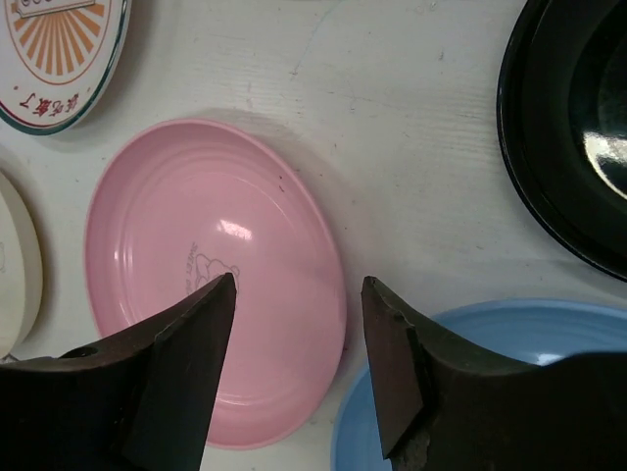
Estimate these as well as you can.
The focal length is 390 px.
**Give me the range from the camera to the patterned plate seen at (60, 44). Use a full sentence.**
The patterned plate seen at (60, 44) is at a depth of 28.8 cm.

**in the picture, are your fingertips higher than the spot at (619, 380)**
Yes.

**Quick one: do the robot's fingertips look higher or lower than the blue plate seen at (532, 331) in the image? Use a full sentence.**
In the image, the robot's fingertips appear higher than the blue plate seen at (532, 331).

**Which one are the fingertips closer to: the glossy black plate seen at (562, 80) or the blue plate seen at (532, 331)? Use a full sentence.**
Between the glossy black plate seen at (562, 80) and the blue plate seen at (532, 331), the closer to the fingers is the blue plate.

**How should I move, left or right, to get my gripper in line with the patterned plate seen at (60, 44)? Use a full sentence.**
To center on the patterned plate seen at (60, 44), the arm must translate left.

